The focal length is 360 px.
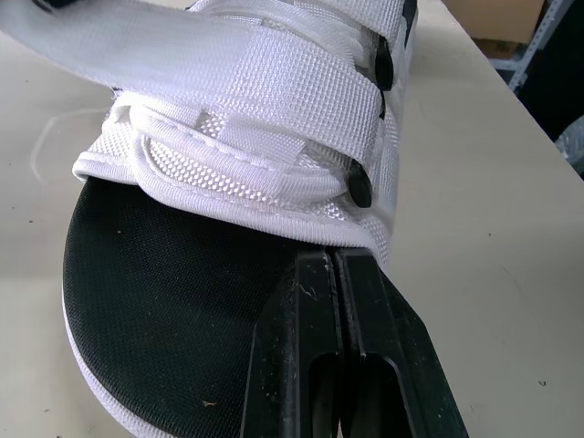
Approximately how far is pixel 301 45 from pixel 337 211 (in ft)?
0.129

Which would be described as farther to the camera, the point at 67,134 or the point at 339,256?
the point at 67,134

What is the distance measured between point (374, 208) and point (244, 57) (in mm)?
47

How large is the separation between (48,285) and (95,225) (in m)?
0.018

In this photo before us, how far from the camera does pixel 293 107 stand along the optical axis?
0.077 metres

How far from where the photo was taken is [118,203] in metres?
0.100

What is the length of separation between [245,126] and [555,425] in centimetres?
10.6

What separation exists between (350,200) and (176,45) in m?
0.050

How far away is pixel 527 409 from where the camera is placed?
91 mm

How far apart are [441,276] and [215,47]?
0.092 metres

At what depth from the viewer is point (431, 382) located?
0.169 ft

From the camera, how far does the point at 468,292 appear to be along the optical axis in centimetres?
11.1

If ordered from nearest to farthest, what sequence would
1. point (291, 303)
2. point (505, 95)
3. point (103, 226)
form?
point (291, 303) < point (103, 226) < point (505, 95)

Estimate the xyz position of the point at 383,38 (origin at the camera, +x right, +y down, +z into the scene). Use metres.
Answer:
(0.024, -0.047, 0.092)

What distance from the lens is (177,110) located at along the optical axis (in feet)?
0.226

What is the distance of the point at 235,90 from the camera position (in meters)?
0.068

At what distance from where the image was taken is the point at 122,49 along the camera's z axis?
0.218 feet

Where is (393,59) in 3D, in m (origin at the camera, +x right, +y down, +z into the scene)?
(0.026, -0.041, 0.092)

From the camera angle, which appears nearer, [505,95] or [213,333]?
[213,333]

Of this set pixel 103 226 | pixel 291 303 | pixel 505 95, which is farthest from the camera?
pixel 505 95

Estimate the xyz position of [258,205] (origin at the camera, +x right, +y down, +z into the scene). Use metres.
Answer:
(-0.008, -0.003, 0.082)

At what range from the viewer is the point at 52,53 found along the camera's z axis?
62 mm

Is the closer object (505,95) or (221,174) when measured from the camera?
(221,174)
